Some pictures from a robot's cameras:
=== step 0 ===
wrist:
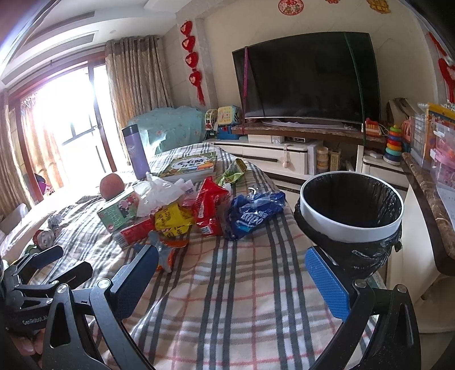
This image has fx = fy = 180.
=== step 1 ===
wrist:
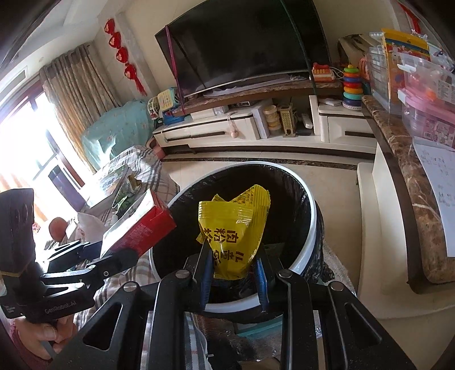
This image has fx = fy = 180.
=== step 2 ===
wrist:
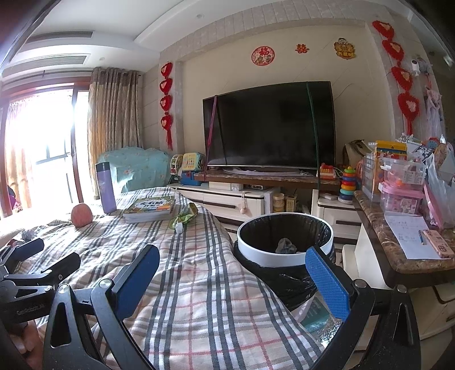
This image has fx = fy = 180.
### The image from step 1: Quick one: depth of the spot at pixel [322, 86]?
The spot at pixel [322, 86] lies at roughly 0.689 meters from the camera.

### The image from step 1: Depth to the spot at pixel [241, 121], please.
Looking through the camera, the spot at pixel [241, 121] is about 1.075 meters away.

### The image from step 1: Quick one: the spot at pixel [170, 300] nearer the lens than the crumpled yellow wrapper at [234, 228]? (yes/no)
Yes.

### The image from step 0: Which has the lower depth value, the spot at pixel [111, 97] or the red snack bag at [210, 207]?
Comparing the spot at pixel [111, 97] with the red snack bag at [210, 207], the nearer to the camera is the red snack bag at [210, 207].

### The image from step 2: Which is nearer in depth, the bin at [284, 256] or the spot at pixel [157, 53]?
Comparing the bin at [284, 256] with the spot at pixel [157, 53], the nearer to the camera is the bin at [284, 256].

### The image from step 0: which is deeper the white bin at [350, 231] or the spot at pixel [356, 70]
Out of the white bin at [350, 231] and the spot at pixel [356, 70], the one further from the camera is the spot at pixel [356, 70].

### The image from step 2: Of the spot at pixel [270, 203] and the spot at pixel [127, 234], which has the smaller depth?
The nearer to the camera, of the spot at pixel [270, 203] and the spot at pixel [127, 234], is the spot at pixel [127, 234].

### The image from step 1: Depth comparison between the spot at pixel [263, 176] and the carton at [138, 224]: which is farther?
Of the spot at pixel [263, 176] and the carton at [138, 224], the more distant from the viewpoint is the spot at pixel [263, 176].

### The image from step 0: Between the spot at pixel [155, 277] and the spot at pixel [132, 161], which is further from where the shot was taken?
Of the two, the spot at pixel [132, 161] and the spot at pixel [155, 277], the farther is the spot at pixel [132, 161].

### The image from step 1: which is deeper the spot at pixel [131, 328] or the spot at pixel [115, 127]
Looking at the spot at pixel [131, 328] and the spot at pixel [115, 127], the one further back is the spot at pixel [115, 127].

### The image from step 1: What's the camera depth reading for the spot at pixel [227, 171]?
The picture puts the spot at pixel [227, 171] at a depth of 0.265 meters.

